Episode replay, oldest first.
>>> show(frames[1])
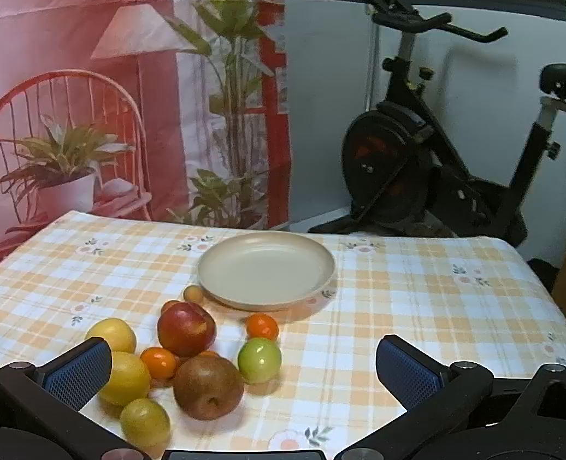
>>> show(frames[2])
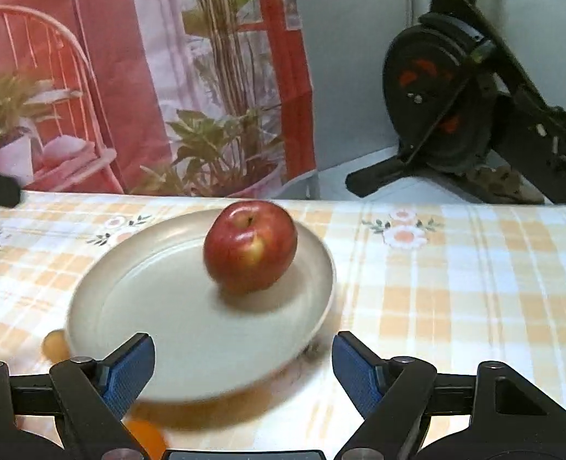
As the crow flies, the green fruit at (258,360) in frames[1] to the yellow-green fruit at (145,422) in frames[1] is 128 millimeters.
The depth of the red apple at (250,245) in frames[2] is 261 millimeters.
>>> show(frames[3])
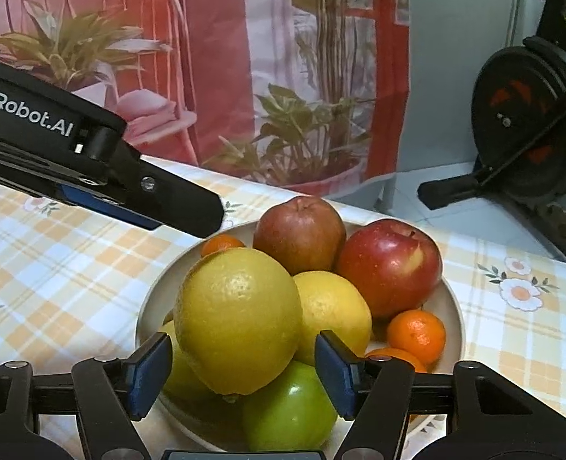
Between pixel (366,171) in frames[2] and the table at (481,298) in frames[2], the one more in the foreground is the table at (481,298) in frames[2].
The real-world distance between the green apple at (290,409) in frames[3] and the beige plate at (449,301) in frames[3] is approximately 127 millimeters.
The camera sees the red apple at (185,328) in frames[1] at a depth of 412 millimeters.
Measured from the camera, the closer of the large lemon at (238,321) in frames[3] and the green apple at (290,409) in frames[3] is the large lemon.
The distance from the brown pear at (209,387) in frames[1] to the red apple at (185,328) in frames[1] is 86 millimeters.
